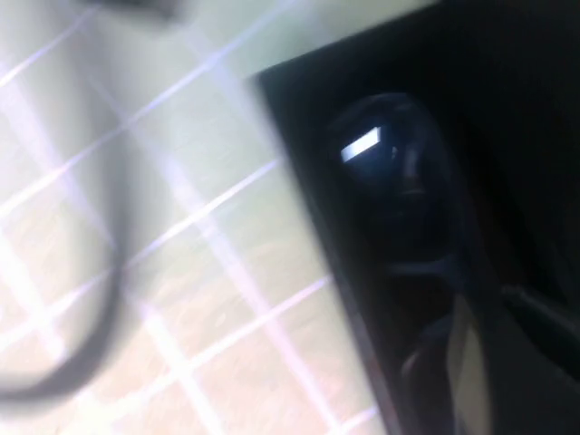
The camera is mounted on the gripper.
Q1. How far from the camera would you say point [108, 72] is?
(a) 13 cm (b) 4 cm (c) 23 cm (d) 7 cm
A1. c

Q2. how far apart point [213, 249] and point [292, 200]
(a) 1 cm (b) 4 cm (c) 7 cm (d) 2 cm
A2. b

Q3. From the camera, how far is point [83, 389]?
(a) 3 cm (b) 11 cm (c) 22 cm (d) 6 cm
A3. c

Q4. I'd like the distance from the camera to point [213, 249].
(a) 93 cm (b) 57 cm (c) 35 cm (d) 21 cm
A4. d

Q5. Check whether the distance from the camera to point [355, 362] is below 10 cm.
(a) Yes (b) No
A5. b

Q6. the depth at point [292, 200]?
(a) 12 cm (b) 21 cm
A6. b

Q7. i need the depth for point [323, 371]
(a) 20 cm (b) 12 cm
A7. a

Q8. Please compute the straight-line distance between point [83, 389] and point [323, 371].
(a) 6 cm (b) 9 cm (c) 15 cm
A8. b

